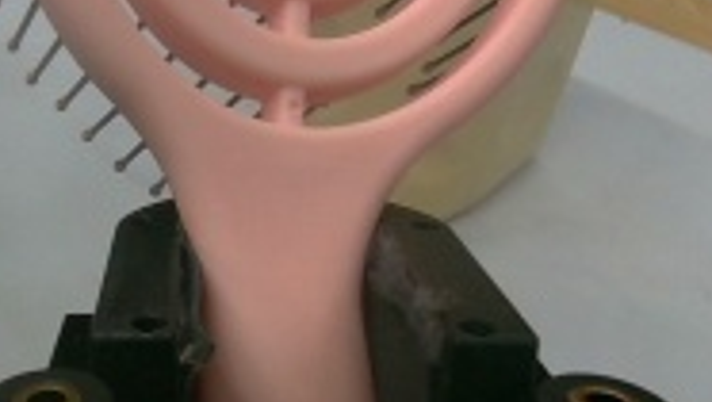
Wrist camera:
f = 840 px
The point at (514, 342) — depth, in meters? Reply in plain English.
The photo places the point at (514, 342) at a depth of 0.076 m.
Check whether the distance from the camera to the point at (629, 78) exceeds 0.2 m.
yep
Of the point at (124, 373) and the point at (622, 193), which one is farther from the camera? Reply in plain English.
Of the pair the point at (622, 193) and the point at (124, 373), the one farther out is the point at (622, 193).
Compute the depth of the point at (74, 170) in camera coordinates. [meters] Reply in plain English.
Looking through the camera, the point at (74, 170) is about 0.291 m away.
